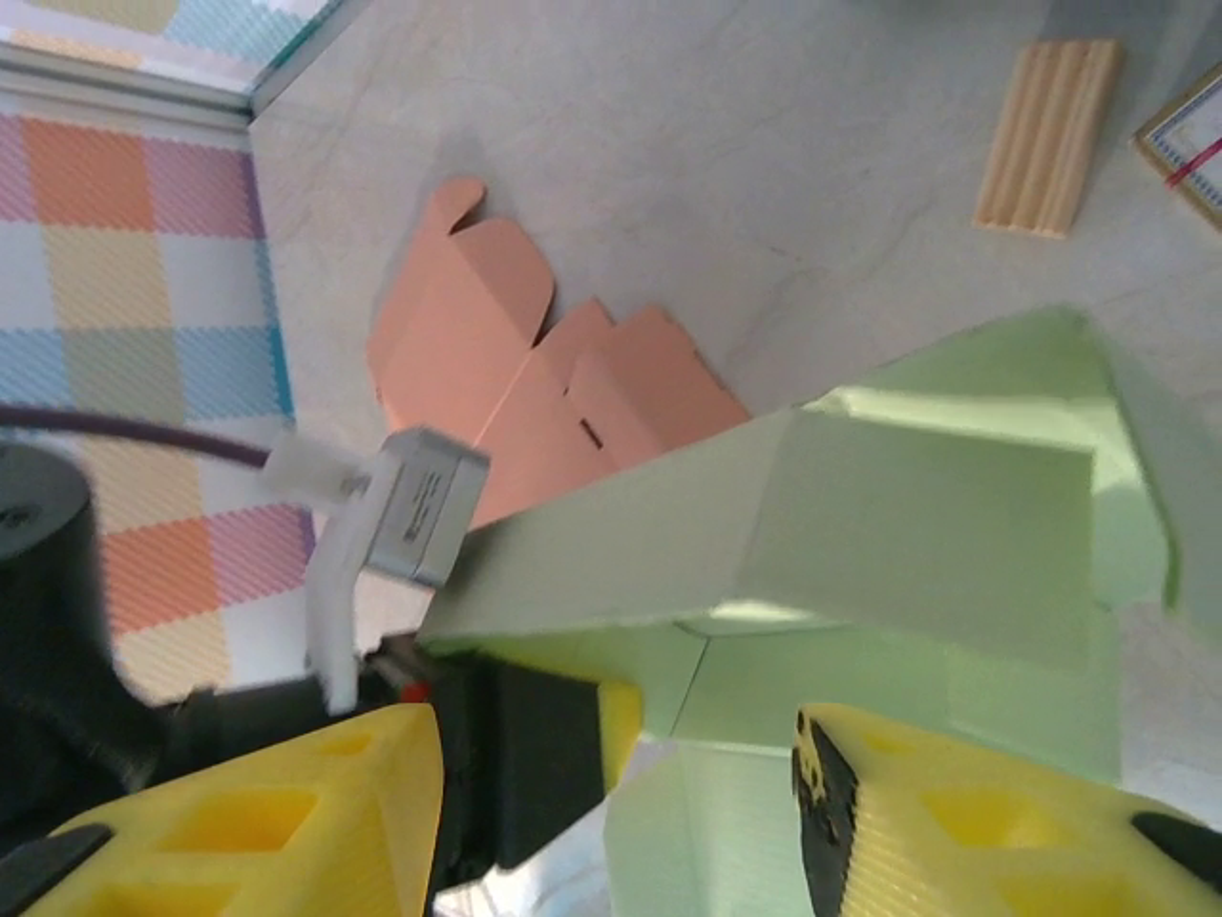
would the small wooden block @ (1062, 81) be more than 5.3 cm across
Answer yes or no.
no
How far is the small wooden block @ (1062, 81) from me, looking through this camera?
244 mm, roughly.
